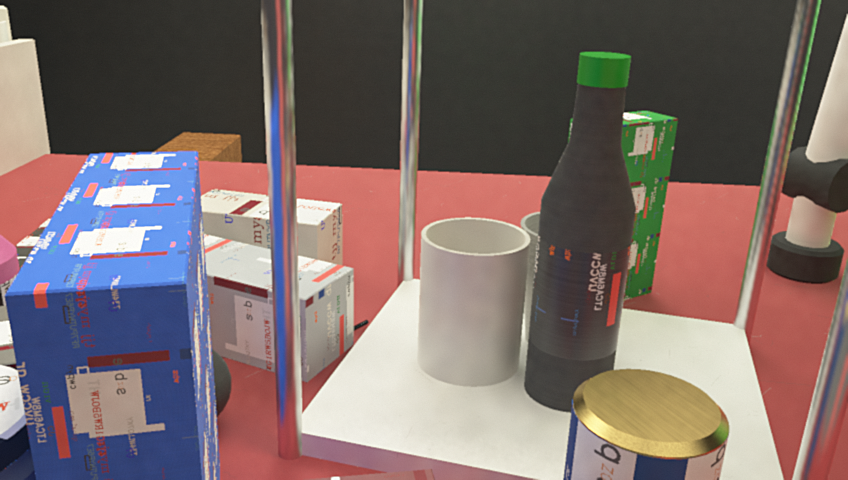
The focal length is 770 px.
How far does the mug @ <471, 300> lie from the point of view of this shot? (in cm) 51.6 cm
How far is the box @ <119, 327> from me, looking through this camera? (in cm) 24.8 cm
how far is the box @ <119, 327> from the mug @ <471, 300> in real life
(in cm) 29.8 cm
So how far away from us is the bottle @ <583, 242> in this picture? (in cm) 47.1 cm
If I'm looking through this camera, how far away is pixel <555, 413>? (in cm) 51.1 cm
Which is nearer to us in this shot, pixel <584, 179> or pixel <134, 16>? pixel <584, 179>
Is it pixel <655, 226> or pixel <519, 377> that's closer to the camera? pixel <519, 377>
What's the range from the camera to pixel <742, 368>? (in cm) 57.7 cm
